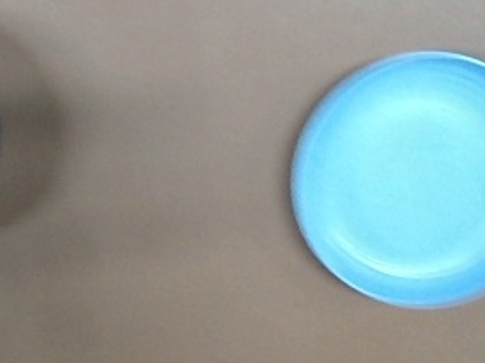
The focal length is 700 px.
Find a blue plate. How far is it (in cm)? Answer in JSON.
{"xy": [426, 160], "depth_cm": 53.5}
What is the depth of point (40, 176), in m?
0.545
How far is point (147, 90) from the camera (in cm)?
53.1
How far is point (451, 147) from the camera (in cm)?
53.2
